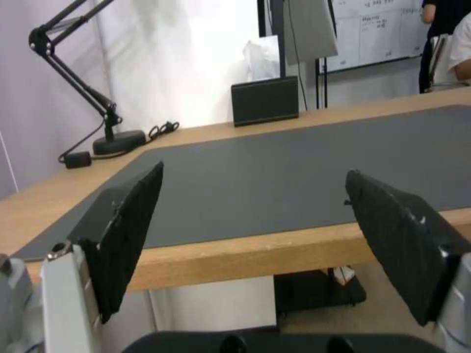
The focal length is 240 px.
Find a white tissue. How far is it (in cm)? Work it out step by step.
Pixel: (260, 50)
Opposite edges: (246, 60), (279, 56)
Apparent size = sqrt((279 - 246)^2 + (60 - 56)^2) = 33 px
Physical size ≈ 10.4 cm
Distance from the camera = focal length * physical size / apparent size = 240 * 10.4 / 33 = 75.6 cm
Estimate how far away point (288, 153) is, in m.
0.449
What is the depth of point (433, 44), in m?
1.972
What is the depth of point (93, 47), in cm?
79.4
